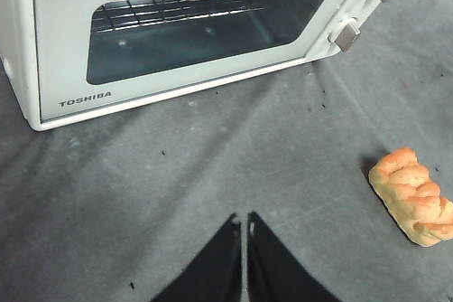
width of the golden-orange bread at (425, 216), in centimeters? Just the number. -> 5.6
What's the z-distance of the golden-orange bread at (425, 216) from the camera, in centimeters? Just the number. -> 41.1
